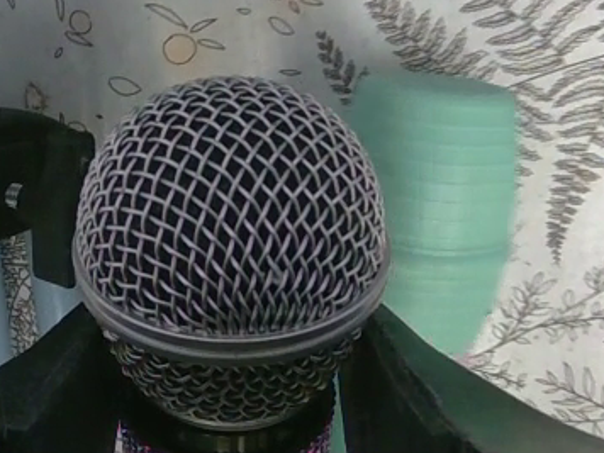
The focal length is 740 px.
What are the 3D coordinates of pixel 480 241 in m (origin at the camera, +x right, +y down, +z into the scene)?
(0.040, 0.003, 0.169)

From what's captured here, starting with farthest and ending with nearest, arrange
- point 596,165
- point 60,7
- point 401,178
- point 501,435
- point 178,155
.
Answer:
1. point 596,165
2. point 60,7
3. point 401,178
4. point 178,155
5. point 501,435

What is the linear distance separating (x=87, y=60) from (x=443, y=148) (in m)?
0.094

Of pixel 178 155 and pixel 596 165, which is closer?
pixel 178 155

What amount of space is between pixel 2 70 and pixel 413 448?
15.2cm

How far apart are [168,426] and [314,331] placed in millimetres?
32

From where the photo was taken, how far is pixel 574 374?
22.2 centimetres

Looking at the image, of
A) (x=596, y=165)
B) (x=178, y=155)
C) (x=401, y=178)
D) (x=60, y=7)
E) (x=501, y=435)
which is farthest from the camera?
(x=596, y=165)

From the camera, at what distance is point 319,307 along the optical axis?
104 millimetres

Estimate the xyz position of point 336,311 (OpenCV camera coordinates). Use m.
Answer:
(0.005, 0.012, 0.106)

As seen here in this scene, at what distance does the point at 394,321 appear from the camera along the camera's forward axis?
0.401 ft

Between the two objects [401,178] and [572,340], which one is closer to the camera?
[401,178]

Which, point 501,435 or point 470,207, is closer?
point 501,435

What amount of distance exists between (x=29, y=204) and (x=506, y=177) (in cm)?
10.8

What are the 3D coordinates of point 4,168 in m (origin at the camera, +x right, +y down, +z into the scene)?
(-0.066, -0.013, 0.156)

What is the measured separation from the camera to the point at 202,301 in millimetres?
98

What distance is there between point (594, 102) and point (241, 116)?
12.9 centimetres

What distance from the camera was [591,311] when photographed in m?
0.217

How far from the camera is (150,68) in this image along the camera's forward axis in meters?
0.189

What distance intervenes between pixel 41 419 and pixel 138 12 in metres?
0.131

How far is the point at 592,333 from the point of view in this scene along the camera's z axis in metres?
0.219

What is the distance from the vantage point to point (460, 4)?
0.190m

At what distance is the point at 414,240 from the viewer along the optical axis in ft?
0.539
